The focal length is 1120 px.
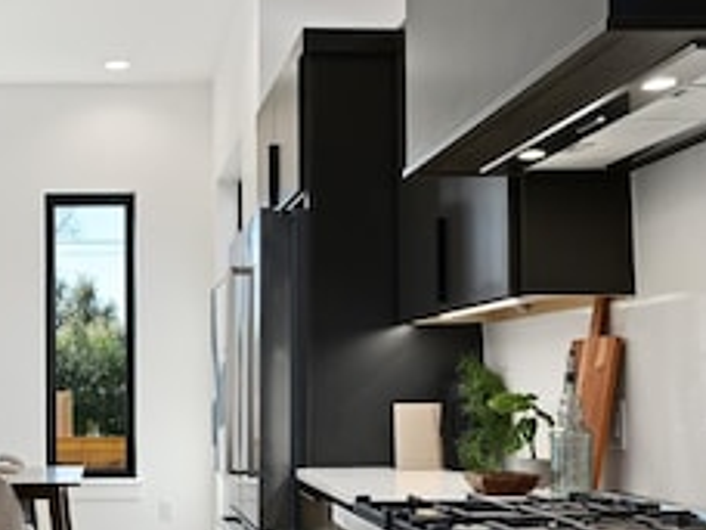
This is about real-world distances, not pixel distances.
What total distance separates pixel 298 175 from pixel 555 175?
1.06 meters

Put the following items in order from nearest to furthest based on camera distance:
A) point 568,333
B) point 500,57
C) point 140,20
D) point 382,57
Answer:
point 500,57 < point 568,333 < point 382,57 < point 140,20

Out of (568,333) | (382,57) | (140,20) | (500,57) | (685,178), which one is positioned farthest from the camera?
(140,20)

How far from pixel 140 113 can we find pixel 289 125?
2.95m

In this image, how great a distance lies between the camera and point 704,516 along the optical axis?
7.48ft

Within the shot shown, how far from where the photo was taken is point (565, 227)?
2726 millimetres

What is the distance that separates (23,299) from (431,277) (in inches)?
144

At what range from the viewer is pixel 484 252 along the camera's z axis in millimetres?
2833

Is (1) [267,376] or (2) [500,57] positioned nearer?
(2) [500,57]

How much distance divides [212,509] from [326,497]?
3.51 metres

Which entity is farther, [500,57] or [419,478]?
[419,478]

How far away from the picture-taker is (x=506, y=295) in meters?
2.67

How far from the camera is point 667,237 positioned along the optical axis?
8.46 feet

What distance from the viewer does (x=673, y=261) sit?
2.54 metres

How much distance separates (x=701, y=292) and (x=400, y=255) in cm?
127

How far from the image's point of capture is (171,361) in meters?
6.39

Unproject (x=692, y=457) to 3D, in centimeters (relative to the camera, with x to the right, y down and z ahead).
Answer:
(67, 40, 243)

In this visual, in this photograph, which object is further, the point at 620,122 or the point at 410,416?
the point at 410,416

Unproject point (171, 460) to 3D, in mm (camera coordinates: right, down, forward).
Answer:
(-1034, 1124, 6355)

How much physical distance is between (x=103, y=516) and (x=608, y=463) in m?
4.11

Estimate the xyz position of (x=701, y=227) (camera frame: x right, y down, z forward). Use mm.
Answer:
(664, -61, 2433)

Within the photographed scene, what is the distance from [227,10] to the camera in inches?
215

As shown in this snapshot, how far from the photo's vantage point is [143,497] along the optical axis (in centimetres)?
630
